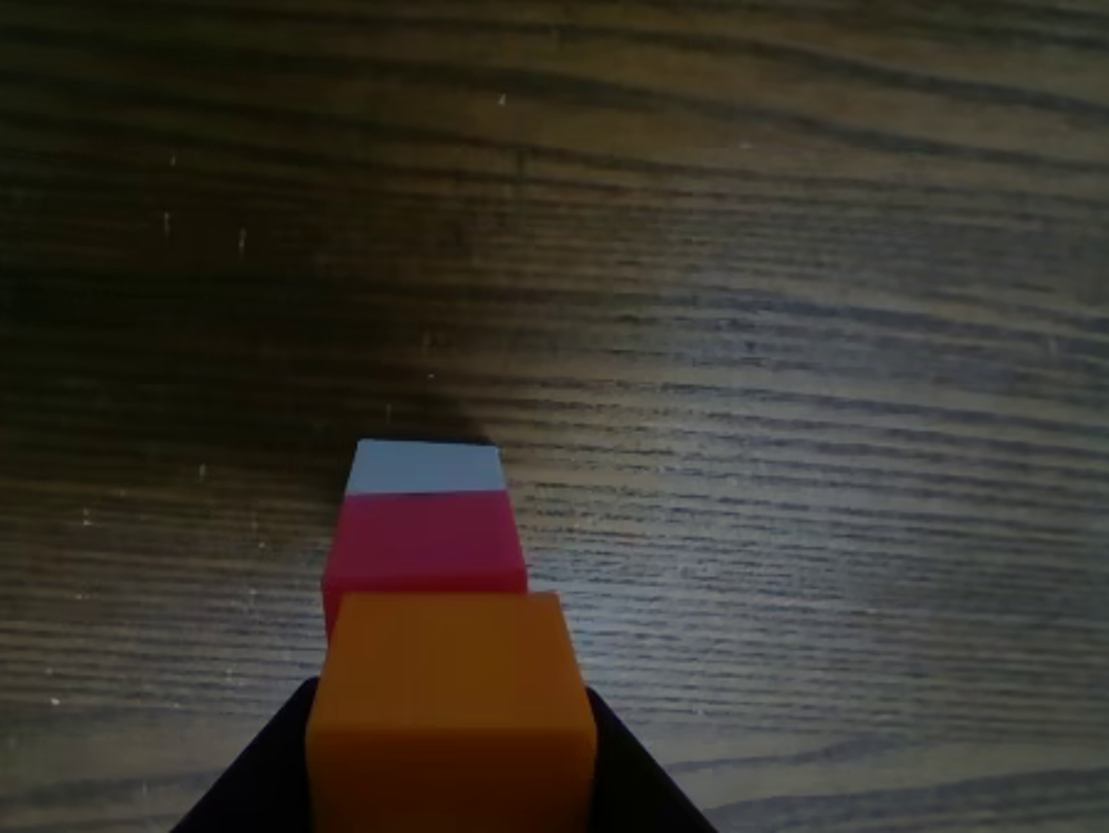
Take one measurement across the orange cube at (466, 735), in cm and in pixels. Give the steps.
Real size ≈ 2.6 cm
Edge pixels: (309, 735), (595, 735)
Apparent size = 595 - 309 = 286 px
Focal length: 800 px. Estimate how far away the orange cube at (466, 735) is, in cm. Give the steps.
Depth = focal length * real size / apparent size = 800 * 2.6 / 286 = 7.3 cm
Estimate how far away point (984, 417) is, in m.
0.149
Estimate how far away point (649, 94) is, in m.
0.132
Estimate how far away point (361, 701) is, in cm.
7.4
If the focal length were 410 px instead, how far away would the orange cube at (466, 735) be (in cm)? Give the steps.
Depth = focal length * real size / apparent size = 410 * 2.6 / 286 = 3.7 cm
